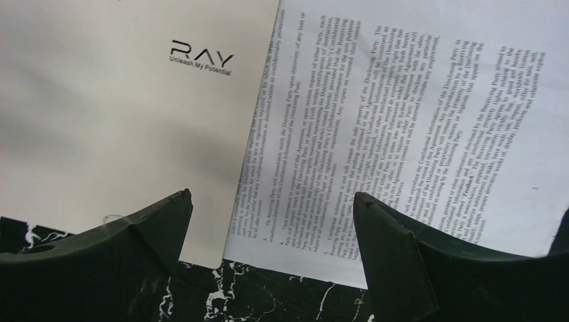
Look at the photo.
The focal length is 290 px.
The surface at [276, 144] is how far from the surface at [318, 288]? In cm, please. Roughly 12.2 centimeters.
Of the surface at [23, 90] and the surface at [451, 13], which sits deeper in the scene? That would be the surface at [23, 90].
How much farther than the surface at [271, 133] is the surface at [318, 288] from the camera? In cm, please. 3.3 centimeters more distance.
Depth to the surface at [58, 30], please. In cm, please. About 19.2 centimeters.
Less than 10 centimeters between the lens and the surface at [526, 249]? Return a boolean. False
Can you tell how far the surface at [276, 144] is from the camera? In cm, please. It's 20.2 centimeters away.
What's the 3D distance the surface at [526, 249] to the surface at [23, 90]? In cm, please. ~37.9 centimeters
